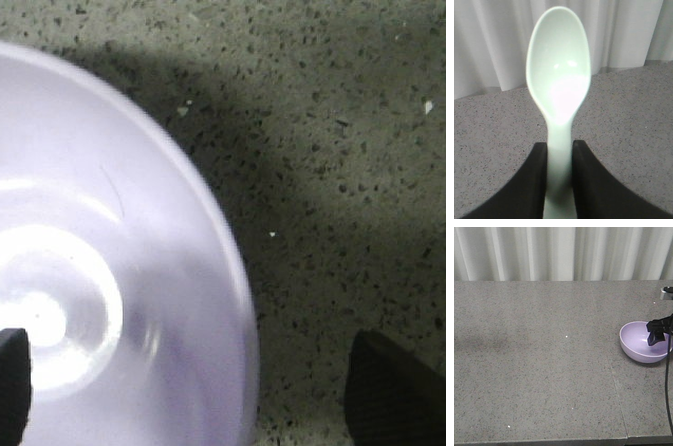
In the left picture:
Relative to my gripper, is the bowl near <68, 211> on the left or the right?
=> Left for the bowl near <68, 211>.
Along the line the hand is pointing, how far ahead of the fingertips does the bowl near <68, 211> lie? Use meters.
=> That'd be 0.048 meters.
